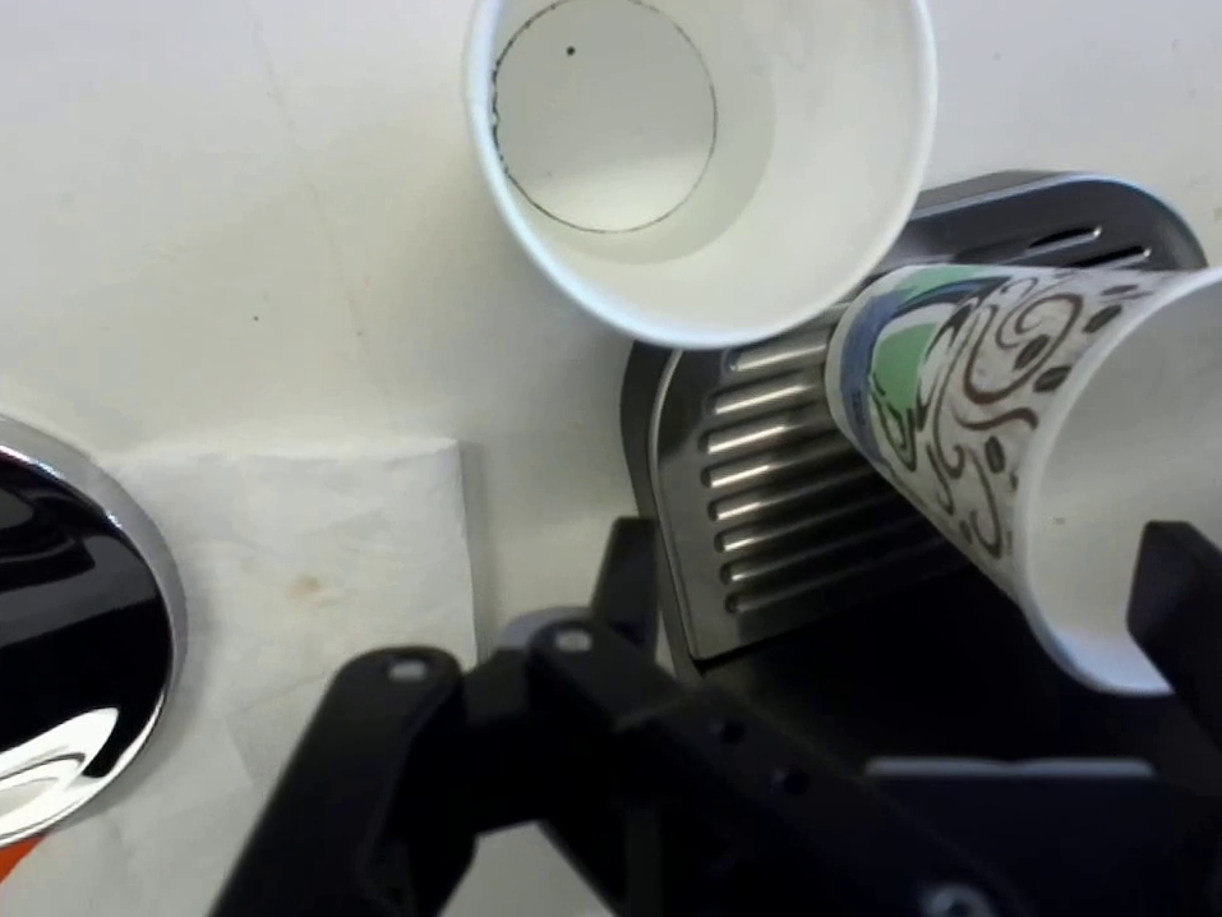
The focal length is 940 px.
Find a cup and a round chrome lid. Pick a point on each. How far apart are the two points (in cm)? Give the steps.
Cup: at (1112, 438), depth: about 20.6 cm
Round chrome lid: at (33, 557), depth: about 24.3 cm
Gap in the image plane: about 26.6 cm
Depth gap = 24.3 - 20.6 = 3.7 cm
Distance = sqrt(gap in the image plane^2 + depth gap^2) = sqrt(26.6^2 + 3.7^2) = 26.9 cm
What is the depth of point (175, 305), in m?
0.25
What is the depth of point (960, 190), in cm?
29.3
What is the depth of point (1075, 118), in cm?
31.9
